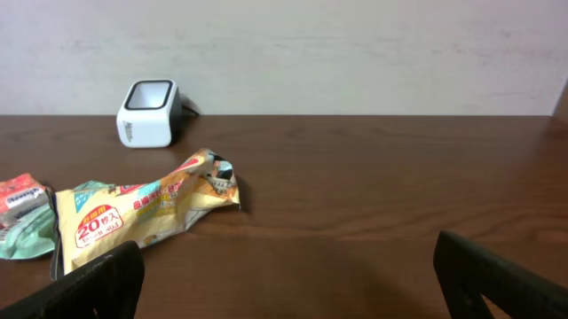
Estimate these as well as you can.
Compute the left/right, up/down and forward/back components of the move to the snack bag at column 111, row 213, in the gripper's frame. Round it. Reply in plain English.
Using the gripper's own axes, the move from the fingertips to the snack bag at column 111, row 213 is 15 centimetres left, 8 centimetres down and 14 centimetres forward.
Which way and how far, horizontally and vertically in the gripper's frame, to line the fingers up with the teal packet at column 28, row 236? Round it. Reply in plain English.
To center the teal packet at column 28, row 236 on the tool axis, the gripper moves 26 centimetres left and 12 centimetres down.
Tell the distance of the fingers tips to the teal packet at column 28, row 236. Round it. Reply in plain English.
The gap between the jaw tips and the teal packet at column 28, row 236 is about 33 centimetres.
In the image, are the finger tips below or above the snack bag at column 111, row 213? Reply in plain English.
The finger tips appear below the snack bag at column 111, row 213 in the image.
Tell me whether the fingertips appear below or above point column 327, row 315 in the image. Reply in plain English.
In the image, the fingertips are above point column 327, row 315.
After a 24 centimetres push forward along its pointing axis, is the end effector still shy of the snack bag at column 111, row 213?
no
